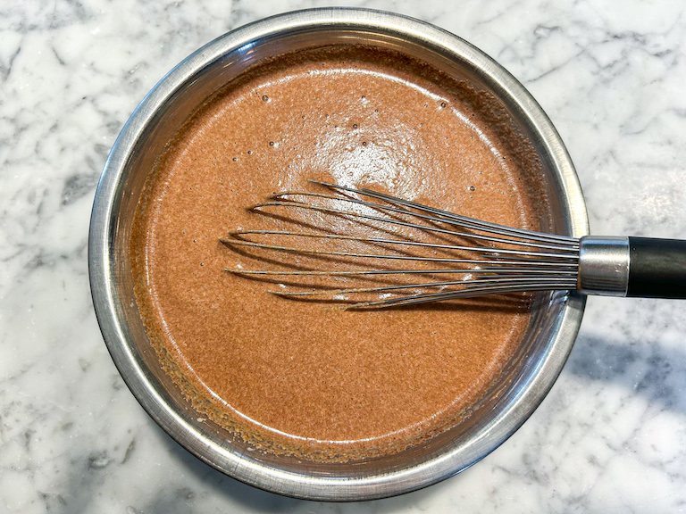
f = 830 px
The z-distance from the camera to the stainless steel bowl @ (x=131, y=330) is 377 mm.
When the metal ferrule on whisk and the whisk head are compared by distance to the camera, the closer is the metal ferrule on whisk.
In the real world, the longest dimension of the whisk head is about 170 mm.
